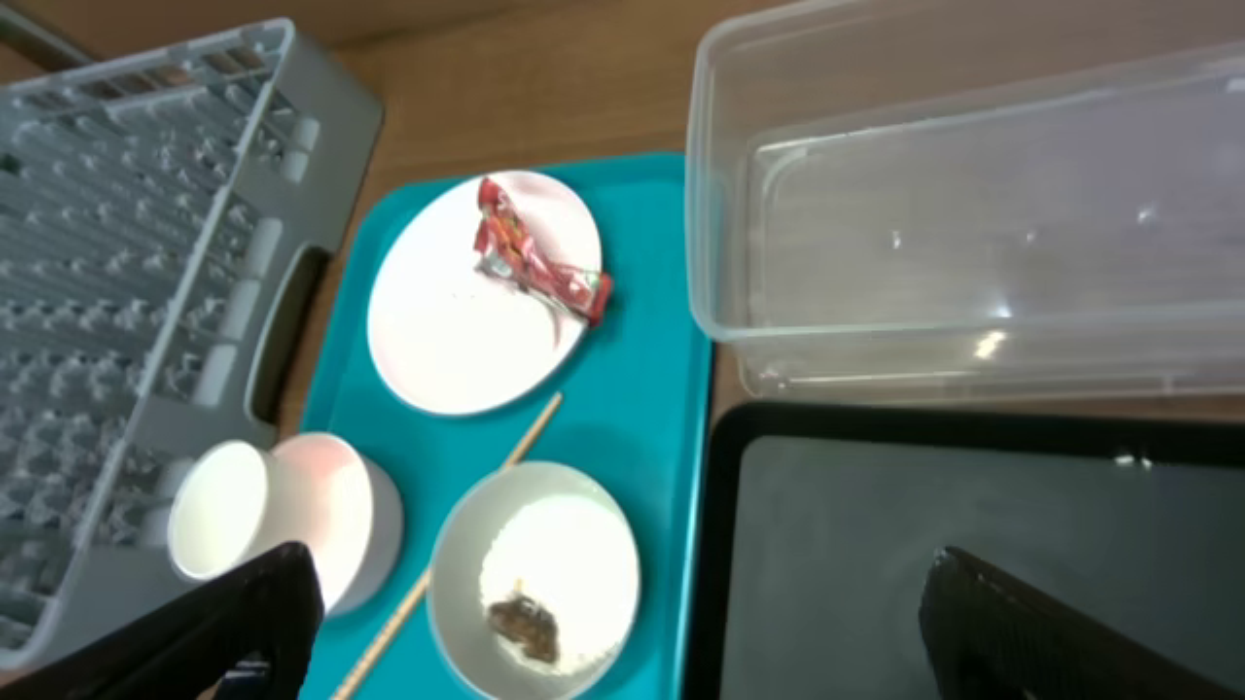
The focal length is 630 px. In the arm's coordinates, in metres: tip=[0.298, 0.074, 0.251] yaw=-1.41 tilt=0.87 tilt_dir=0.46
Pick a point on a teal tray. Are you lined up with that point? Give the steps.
Teal tray: at (625, 430)
Going straight down, the gripper lands at: (786, 600)
Offset right in the picture ≈ -0.088 m
Offset up in the picture ≈ 0.096 m
Picture right, in the arm's axes = (cos(yaw), sin(yaw)) = (cos(-1.41), sin(-1.41)) = (0.160, -0.987)
Picture up, in the arm's axes = (-sin(yaw), cos(yaw)) = (0.987, 0.160)
Move = offset right · picture right + offset up · picture up = -0.088 · (0.160, -0.987) + 0.096 · (0.987, 0.160) = (0.081, 0.102) m
Goal = tip + move = (0.298, 0.074) + (0.081, 0.102) = (0.379, 0.176) m
Distance to move = √(0.081² + 0.102²) = 0.130 m
Lined up (within 0.02 m)? 0.130 ≥ 0.02, so no
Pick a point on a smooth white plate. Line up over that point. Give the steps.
Smooth white plate: at (469, 341)
Going straight down, the gripper lands at: (786, 600)
Offset right in the picture ≈ -0.202 m
Offset up in the picture ≈ 0.168 m
Picture right, in the arm's axes = (cos(yaw), sin(yaw)) = (cos(-1.41), sin(-1.41)) = (0.160, -0.987)
Picture up, in the arm's axes = (-sin(yaw), cos(yaw)) = (0.987, 0.160)
Move = offset right · picture right + offset up · picture up = -0.202 · (0.160, -0.987) + 0.168 · (0.987, 0.160) = (0.133, 0.226) m
Goal = tip + move = (0.298, 0.074) + (0.133, 0.226) = (0.431, 0.300) m
Distance to move = √(0.133² + 0.226²) = 0.262 m
Lined up to begin with (within 0.02 m)? 0.262 ≥ 0.02, so no
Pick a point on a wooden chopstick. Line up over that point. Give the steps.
Wooden chopstick: at (395, 625)
Going straight down, the gripper lands at: (786, 600)
Offset right in the picture ≈ -0.235 m
Offset up in the picture ≈ -0.017 m
Picture right, in the arm's axes = (cos(yaw), sin(yaw)) = (cos(-1.41), sin(-1.41)) = (0.160, -0.987)
Picture up, in the arm's axes = (-sin(yaw), cos(yaw)) = (0.987, 0.160)
Move = offset right · picture right + offset up · picture up = -0.235 · (0.160, -0.987) + (-0.017) · (0.987, 0.160) = (-0.054, 0.229) m
Goal = tip + move = (0.298, 0.074) + (-0.054, 0.229) = (0.244, 0.303) m
Distance to move = √((-0.054)² + 0.229²) = 0.235 m
Lined up to begin with (within 0.02 m)? 0.235 ≥ 0.02, so no
